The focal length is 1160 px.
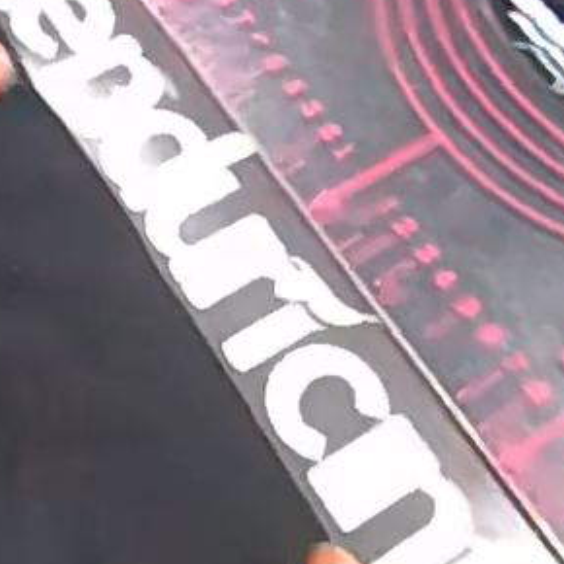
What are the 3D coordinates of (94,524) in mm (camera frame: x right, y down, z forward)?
(-49, 63, 310)

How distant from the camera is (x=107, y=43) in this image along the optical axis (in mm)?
371

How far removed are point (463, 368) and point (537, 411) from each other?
23 millimetres

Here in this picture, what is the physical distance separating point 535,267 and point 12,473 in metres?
0.159

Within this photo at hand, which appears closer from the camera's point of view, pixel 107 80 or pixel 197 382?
pixel 197 382

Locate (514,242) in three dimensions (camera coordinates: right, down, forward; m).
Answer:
(0.068, -0.012, 0.347)

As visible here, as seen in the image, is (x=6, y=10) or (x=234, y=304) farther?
(x=6, y=10)

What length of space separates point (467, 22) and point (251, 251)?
0.365 ft

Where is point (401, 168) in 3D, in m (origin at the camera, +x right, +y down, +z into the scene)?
(0.036, -0.035, 0.352)

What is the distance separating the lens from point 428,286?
33.9 centimetres

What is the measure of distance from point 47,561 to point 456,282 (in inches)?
5.35

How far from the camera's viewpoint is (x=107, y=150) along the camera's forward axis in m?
0.354

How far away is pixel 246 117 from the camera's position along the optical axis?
1.185 ft

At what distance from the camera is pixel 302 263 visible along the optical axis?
343mm

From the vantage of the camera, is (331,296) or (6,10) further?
(6,10)

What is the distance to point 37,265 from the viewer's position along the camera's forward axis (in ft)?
1.126

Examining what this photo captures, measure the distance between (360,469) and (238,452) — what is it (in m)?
0.033

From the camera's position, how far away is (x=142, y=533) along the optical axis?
0.310 m

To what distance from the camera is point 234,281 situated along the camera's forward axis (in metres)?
0.340

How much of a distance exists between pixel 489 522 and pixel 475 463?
0.015 m

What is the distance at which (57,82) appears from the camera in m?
0.362
